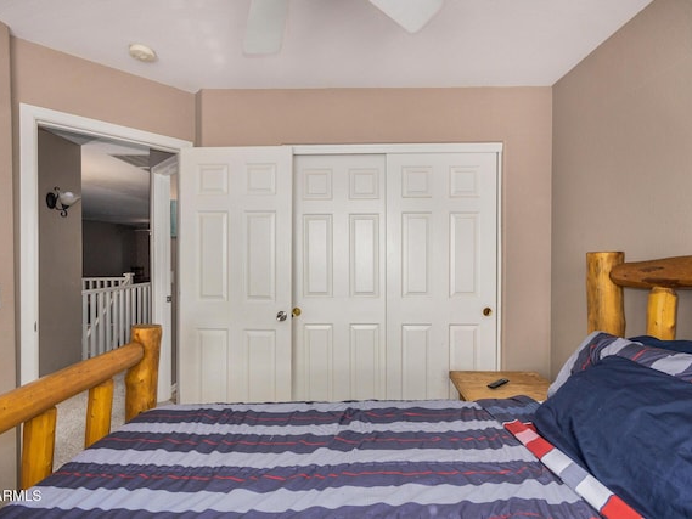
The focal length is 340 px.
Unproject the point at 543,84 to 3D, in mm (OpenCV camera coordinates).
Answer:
(1368, -1216, 2359)

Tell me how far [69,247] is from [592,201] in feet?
14.2

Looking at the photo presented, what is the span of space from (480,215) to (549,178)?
0.54 metres

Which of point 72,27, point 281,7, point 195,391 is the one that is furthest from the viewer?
point 195,391

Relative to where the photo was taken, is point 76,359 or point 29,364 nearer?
point 29,364

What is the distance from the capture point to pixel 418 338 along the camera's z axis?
242 cm

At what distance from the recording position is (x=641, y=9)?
5.31ft

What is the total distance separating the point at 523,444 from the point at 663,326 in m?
0.74

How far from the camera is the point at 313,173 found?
2.47 m

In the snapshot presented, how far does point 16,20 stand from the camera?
173 cm

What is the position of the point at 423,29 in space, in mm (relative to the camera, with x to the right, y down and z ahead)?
(413, -1221, 1800)

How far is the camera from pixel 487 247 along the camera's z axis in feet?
7.85

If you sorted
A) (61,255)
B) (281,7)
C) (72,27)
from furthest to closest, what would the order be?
(61,255) → (72,27) → (281,7)

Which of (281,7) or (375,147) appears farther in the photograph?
(375,147)

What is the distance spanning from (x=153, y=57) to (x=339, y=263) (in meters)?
1.72

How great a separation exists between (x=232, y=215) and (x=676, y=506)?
2.34 m

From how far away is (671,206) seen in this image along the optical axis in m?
1.46

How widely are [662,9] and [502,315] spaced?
5.85ft

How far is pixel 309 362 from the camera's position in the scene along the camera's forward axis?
2446mm

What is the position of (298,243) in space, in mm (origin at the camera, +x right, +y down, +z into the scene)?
(-345, -115, 2461)

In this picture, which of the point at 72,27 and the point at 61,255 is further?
the point at 61,255

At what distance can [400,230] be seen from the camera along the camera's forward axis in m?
2.42

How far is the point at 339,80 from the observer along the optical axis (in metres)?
2.32
